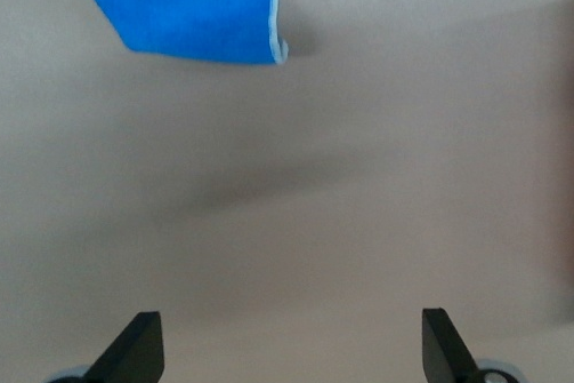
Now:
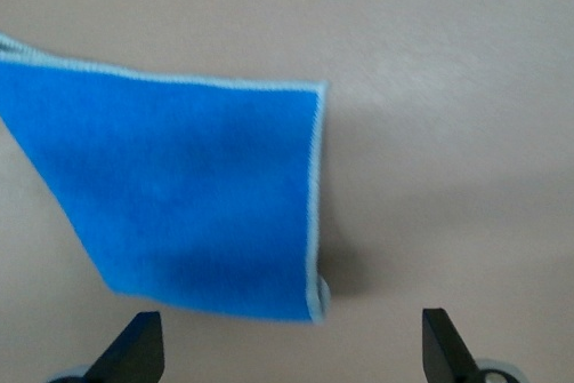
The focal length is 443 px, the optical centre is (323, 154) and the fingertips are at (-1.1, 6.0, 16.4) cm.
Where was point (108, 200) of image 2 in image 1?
out of view
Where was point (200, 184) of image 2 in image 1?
out of view
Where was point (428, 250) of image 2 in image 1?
[361, 18]
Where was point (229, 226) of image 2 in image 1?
out of view
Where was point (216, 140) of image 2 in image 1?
out of view
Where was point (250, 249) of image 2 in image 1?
[228, 11]
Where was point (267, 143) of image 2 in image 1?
out of view
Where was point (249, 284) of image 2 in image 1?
[229, 37]
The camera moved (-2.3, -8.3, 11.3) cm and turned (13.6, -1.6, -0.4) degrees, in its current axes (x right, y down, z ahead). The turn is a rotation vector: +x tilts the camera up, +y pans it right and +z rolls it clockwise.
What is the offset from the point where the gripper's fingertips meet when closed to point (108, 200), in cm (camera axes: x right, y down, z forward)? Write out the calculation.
Match in image 1: out of view, so can't triangulate
Estimated depth ≈ 26.1 cm
Right of the camera = (x − centre x) × depth / focal length = (108 − 323) × 26.1 / 443 = -12.7 cm
Down from the camera = (y − centre y) × depth / focal length = (200 − 154) × 26.1 / 443 = 2.7 cm
From the fingertips = (right, down, depth) − fingertips = (-12.7, 2.7, 26.1) − (-1.1, 6.0, 16.4) = (-11.6, -3.3, 9.7) cm
Is that point where the fingertips would close? no
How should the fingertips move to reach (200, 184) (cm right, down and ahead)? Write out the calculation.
Match in image 1: out of view, so can't triangulate
Estimated depth ≈ 25.7 cm
Right of the camera = (x − centre x) × depth / focal length = (200 − 323) × 25.7 / 443 = -7.1 cm
Down from the camera = (y − centre y) × depth / focal length = (184 − 154) × 25.7 / 443 = 1.7 cm
From the fingertips = (right, down, depth) − fingertips = (-7.1, 1.7, 25.7) − (-1.1, 6.0, 16.4) = (-6.0, -4.3, 9.3) cm
Is that point where the fingertips would close? no
